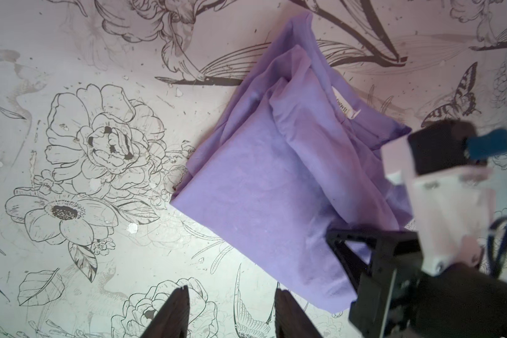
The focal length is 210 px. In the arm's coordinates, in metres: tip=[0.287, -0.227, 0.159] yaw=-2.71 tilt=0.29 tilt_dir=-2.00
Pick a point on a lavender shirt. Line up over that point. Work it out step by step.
Lavender shirt: at (266, 209)
Spot straight below the gripper: (206, 200)
Offset right in the picture: about 0.061 m
Offset up in the picture: about -0.011 m
Picture right, in the arm's axes = (cos(yaw), sin(yaw)) = (cos(-2.71), sin(-2.71)) = (-0.908, -0.418)
Picture up, in the arm's axes = (-sin(yaw), cos(yaw)) = (0.418, -0.908)
Move = offset right * picture right + offset up * picture up = 0.061 * (-0.908, -0.418) + (-0.011) * (0.418, -0.908) = (-0.060, -0.016) m
Goal = tip + move = (0.287, -0.227) + (-0.060, -0.016) = (0.227, -0.243) m
Distance to move = sqrt((-0.060)^2 + (-0.016)^2) = 0.062 m
Lined up before the move (within 0.02 m)? 0.062 >= 0.02, so no
